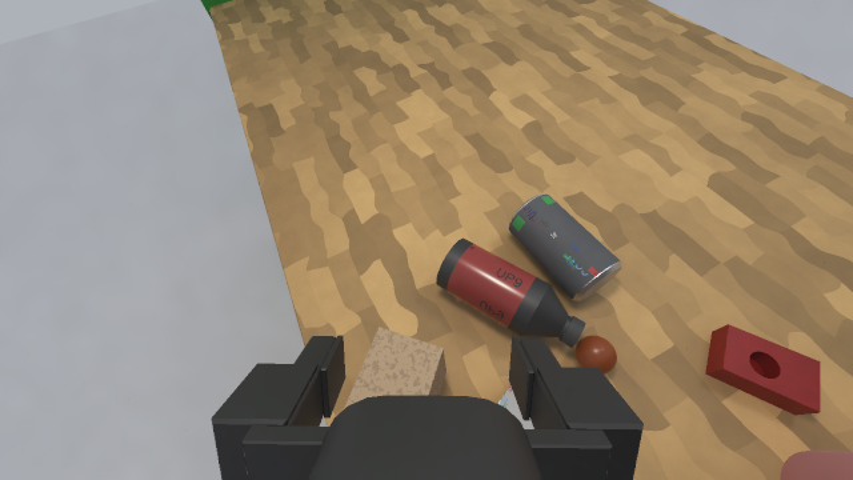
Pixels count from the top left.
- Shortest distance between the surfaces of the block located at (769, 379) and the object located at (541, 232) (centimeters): 11.1
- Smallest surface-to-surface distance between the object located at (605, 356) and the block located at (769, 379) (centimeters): 9.4
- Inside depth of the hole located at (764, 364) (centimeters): 2.1
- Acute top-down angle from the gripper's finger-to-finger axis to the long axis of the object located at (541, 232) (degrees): 59
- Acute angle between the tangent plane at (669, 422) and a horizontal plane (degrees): 0
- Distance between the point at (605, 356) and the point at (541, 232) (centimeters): 14.2
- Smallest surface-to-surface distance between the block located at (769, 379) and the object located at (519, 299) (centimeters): 12.9
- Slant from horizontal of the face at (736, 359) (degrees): 0
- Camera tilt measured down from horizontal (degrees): 58
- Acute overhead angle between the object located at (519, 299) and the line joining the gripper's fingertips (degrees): 35
